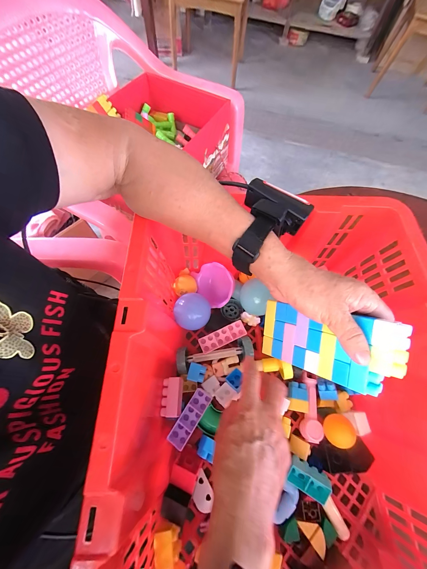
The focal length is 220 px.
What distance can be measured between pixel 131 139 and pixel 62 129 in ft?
0.19

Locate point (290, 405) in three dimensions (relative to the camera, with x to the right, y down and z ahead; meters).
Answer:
(0.107, 0.169, 0.306)

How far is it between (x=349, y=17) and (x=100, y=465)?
2604 millimetres

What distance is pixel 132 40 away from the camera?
55.7 cm

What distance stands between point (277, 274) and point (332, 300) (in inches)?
2.11

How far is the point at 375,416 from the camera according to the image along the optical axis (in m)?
0.29

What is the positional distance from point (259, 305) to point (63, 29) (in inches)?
28.76

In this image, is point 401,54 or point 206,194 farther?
point 401,54

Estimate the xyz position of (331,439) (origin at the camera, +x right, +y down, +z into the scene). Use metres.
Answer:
(0.152, 0.201, 0.284)

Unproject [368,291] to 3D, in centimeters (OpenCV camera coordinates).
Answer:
(14.5, 0.7, 20.6)

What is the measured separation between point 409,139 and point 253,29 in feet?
4.76

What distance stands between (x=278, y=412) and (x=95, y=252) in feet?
1.17

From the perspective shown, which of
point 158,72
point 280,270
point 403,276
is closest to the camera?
point 280,270

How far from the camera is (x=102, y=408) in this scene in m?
0.18

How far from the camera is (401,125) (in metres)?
1.38

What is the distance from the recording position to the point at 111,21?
1.717ft

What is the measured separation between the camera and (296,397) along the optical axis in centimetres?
31.2

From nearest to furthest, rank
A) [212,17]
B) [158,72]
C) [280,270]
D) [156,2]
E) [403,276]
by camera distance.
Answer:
[280,270] → [403,276] → [158,72] → [156,2] → [212,17]

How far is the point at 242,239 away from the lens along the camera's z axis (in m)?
0.22

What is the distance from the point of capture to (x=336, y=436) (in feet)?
0.92

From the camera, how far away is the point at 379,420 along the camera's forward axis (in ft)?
0.94

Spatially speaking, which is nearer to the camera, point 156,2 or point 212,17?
point 156,2

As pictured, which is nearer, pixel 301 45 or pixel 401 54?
pixel 401 54
